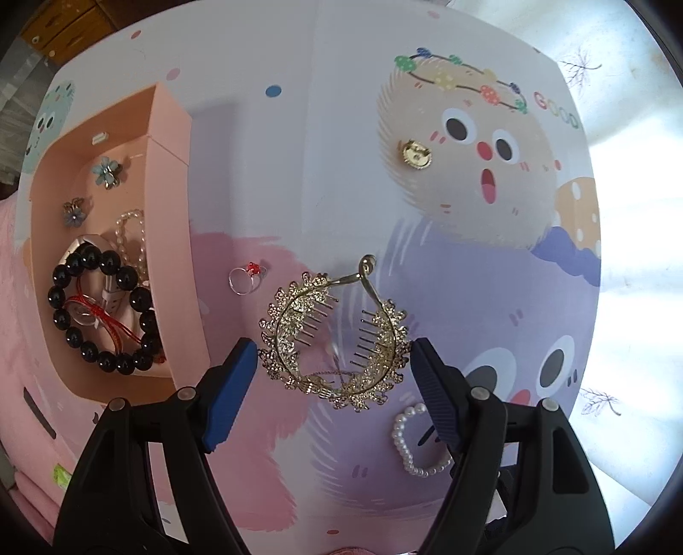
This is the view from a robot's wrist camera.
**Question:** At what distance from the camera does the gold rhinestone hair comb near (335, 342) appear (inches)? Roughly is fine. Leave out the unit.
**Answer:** 6

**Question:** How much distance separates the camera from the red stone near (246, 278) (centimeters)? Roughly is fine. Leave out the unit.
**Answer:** 15

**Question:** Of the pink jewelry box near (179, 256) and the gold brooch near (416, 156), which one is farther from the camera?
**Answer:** gold brooch

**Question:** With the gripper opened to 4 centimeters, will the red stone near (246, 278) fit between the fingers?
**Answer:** Yes

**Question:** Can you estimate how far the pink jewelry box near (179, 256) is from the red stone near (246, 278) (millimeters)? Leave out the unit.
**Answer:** 42

